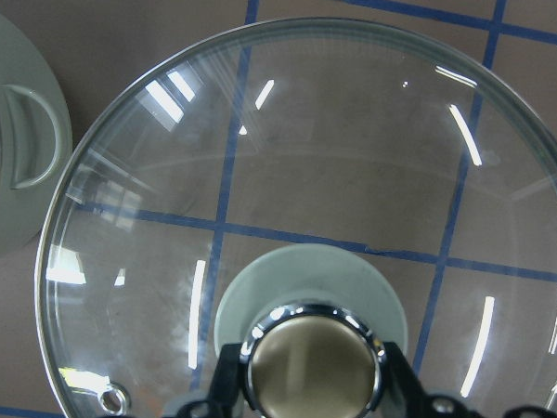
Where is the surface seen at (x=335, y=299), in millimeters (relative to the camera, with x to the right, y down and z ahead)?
(19, 30, 142)

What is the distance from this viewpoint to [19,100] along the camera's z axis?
0.293 m

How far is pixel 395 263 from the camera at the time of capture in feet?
1.485

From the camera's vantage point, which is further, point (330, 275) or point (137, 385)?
point (137, 385)

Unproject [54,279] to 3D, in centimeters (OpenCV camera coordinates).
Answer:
(-10.3, 3.2, 19.7)

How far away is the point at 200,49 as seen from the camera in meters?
0.192

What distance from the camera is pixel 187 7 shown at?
39.8cm

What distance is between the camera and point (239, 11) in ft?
1.314

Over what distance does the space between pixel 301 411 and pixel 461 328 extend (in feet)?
1.268

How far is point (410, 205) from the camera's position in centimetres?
44.5

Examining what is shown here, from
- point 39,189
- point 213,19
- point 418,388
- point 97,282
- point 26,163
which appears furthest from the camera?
point 213,19

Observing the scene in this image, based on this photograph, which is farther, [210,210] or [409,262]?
[409,262]

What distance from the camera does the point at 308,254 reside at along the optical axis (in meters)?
0.155

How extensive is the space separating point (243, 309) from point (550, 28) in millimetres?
437

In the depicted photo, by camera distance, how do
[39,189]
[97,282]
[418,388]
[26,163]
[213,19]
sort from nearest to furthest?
[418,388] < [97,282] < [26,163] < [39,189] < [213,19]

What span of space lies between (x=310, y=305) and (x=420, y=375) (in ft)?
1.264

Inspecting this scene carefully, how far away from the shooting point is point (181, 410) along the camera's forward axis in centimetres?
11.1

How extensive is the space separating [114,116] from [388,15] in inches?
12.33

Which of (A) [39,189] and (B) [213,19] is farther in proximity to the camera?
(B) [213,19]

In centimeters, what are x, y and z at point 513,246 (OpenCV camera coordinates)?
(24.3, 3.9, 44.2)

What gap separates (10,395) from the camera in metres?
0.457

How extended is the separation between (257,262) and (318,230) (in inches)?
9.84
